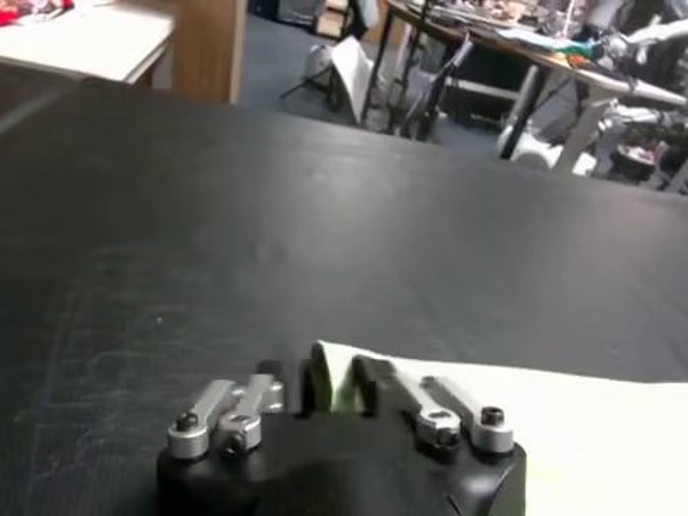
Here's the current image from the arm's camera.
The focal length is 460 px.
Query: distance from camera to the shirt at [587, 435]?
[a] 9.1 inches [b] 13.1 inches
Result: [a]
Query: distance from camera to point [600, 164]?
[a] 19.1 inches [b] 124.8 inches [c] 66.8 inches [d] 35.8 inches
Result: [b]
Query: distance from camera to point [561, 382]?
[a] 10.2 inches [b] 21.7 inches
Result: [a]
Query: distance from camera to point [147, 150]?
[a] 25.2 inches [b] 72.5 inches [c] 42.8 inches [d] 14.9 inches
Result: [d]
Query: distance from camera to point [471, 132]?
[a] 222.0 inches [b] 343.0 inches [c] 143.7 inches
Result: [c]
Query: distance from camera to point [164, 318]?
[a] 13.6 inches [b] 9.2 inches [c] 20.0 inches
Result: [b]
